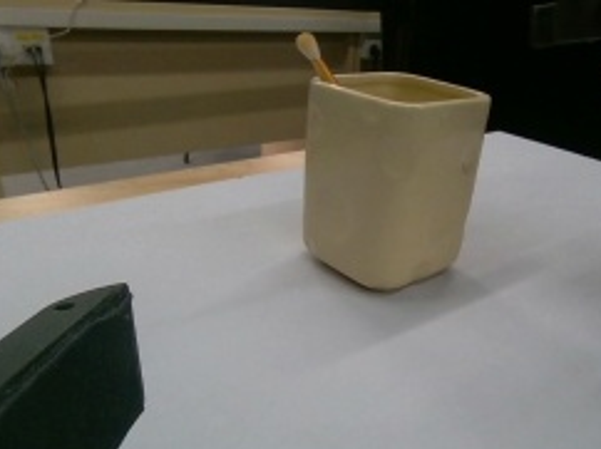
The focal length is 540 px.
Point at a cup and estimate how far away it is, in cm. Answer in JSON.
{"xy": [396, 122], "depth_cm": 26.8}
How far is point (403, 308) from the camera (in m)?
0.31
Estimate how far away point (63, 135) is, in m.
1.45
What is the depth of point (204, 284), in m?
0.32
